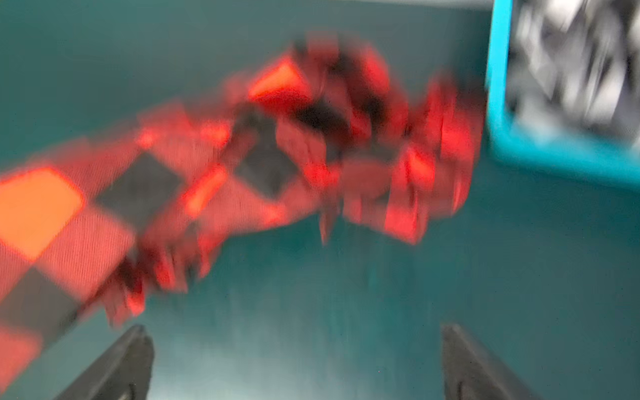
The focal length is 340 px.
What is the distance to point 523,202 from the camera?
0.40 metres

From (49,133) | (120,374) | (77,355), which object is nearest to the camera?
(120,374)

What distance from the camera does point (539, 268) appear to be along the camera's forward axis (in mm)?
385

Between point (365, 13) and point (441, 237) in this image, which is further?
point (365, 13)

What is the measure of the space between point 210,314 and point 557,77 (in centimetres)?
42.7

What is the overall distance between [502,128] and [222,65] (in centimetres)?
34.8

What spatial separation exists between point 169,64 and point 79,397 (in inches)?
18.54

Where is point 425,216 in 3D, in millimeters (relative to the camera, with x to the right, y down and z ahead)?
(115, 14, 395)

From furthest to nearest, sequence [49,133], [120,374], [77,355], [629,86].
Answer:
1. [49,133]
2. [77,355]
3. [629,86]
4. [120,374]

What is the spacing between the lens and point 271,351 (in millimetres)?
380

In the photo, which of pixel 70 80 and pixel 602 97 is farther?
pixel 70 80

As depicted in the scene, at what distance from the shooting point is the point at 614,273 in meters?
0.38

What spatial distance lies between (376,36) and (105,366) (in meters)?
0.45

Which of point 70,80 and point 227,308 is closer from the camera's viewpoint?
point 227,308

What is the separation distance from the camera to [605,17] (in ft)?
1.07

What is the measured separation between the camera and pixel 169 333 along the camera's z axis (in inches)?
15.19

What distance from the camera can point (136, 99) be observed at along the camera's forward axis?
0.44 metres

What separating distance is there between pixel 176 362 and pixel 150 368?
32.6 centimetres

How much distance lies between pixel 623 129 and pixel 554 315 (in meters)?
0.18

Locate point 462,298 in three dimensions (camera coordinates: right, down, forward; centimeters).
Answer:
(14.5, 9.2, 38.3)

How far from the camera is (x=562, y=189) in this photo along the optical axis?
396 mm

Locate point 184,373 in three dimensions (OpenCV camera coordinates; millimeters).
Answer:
(-150, 175, 379)

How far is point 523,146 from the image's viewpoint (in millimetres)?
359
